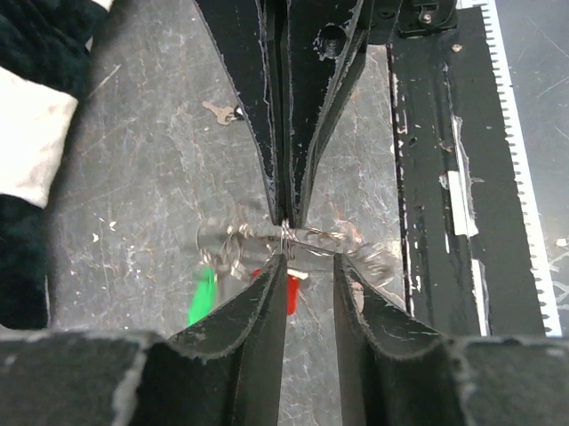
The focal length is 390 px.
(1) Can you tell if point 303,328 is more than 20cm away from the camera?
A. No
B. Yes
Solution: B
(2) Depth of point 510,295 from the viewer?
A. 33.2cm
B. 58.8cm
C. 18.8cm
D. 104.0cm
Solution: A
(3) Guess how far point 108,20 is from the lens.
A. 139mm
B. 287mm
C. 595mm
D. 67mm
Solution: C
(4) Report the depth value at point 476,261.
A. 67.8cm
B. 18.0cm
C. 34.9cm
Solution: C
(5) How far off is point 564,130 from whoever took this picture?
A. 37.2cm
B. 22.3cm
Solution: A
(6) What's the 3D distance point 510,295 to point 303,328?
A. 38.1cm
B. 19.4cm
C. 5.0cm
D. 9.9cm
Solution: B
